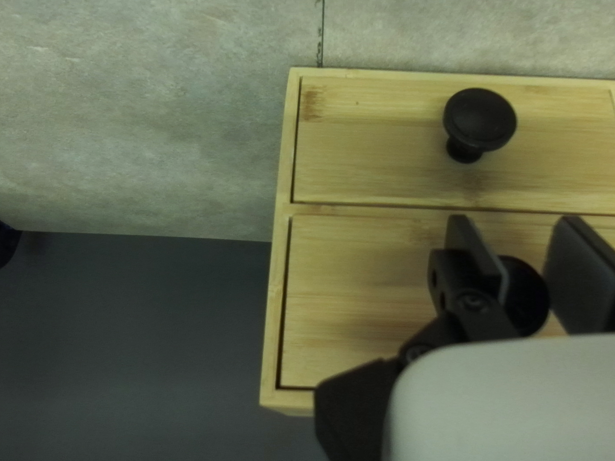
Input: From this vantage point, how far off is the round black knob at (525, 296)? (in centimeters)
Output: 14.9
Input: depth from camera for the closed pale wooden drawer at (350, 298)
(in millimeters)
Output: 172
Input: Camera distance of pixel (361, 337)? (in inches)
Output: 6.5
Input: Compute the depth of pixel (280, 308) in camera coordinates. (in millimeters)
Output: 169
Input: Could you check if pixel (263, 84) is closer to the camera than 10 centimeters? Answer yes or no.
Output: no
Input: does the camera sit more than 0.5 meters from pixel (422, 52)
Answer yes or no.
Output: no
